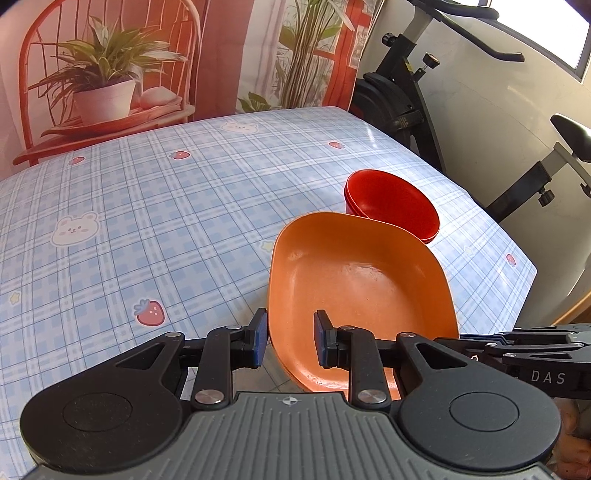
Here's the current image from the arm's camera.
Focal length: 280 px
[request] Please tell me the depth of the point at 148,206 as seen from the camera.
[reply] 284 millimeters.
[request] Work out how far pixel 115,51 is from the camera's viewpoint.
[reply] 351 millimeters.
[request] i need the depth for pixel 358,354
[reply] 79 millimeters.
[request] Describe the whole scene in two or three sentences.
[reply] A dark two-fingered gripper reaches over a table covered with a blue and white checked cloth, where there is an orange dish and some red bowls. Behind the table is a printed backdrop showing a potted plant on a red wooden seat. An exercise bike stands by the pale wall at the right.
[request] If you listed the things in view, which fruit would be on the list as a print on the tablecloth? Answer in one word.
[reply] Strawberry
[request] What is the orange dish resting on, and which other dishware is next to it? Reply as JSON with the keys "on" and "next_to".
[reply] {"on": "table", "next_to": "red bowls"}
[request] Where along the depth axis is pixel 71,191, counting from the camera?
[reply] 275 millimeters.
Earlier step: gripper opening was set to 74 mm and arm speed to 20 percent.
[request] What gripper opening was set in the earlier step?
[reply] 74 mm
